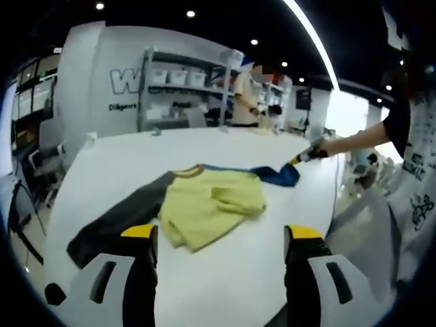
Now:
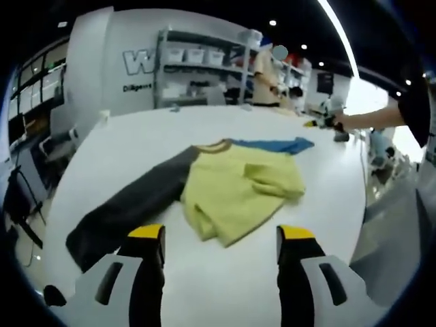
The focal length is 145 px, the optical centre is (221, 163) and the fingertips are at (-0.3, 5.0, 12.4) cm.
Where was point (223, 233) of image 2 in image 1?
[190, 242]
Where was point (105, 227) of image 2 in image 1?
[100, 237]
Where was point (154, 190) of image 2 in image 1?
[138, 209]
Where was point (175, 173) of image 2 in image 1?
[154, 195]
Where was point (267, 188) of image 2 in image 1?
[230, 207]
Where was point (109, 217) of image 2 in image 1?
[102, 229]
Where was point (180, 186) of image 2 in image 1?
[158, 206]
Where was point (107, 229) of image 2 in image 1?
[101, 239]
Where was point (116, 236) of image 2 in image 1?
[109, 245]
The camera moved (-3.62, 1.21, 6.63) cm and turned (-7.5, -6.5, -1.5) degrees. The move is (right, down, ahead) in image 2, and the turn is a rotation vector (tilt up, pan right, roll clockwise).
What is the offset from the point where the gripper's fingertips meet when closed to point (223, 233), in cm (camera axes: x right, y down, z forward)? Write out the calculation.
In image 1: (190, 242)
Lens distortion: too large to triangulate
Depth by eye ≈ 19.3 cm
Right of the camera ≈ 0.4 cm
Down from the camera ≈ 10.1 cm
From the fingertips = (right, down, depth) − fingertips = (0.4, 10.1, 19.3) − (-0.3, 5.0, 12.4) = (0.7, 5.1, 6.9) cm
If I closed now, would that point be between the fingertips? no
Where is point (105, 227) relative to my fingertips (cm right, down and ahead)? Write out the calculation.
In image 1: (100, 237)
Lens distortion: too large to triangulate
Depth by eye ≈ 14.9 cm
Right of the camera ≈ -17.2 cm
Down from the camera ≈ 9.7 cm
From the fingertips = (right, down, depth) − fingertips = (-17.2, 9.7, 14.9) − (-0.3, 5.0, 12.4) = (-16.9, 4.7, 2.5) cm
If I closed now, would that point be between the fingertips? no
